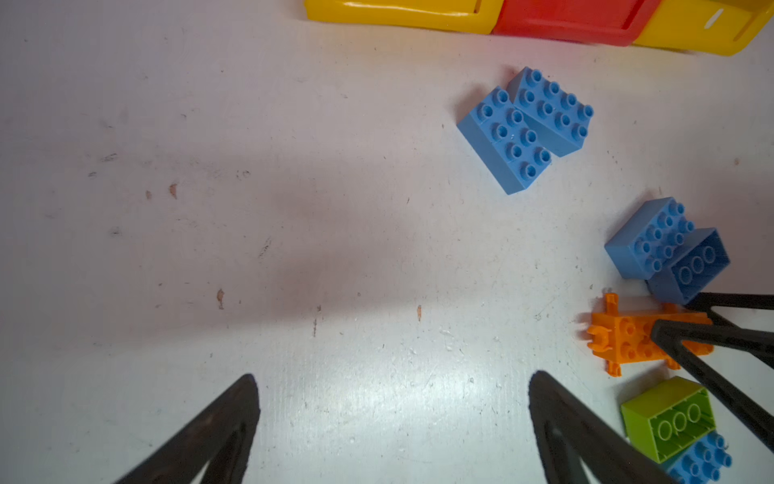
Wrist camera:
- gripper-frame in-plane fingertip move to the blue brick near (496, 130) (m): right 0.07 / up 0.07
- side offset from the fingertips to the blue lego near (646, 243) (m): right 0.20
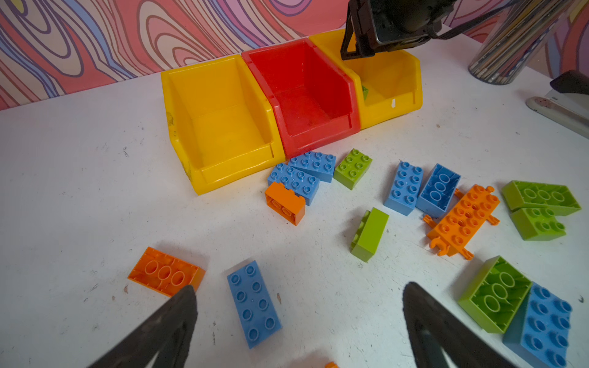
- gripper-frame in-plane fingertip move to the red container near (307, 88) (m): right 0.02 / up 0.06
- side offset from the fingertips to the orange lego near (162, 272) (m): left 0.14
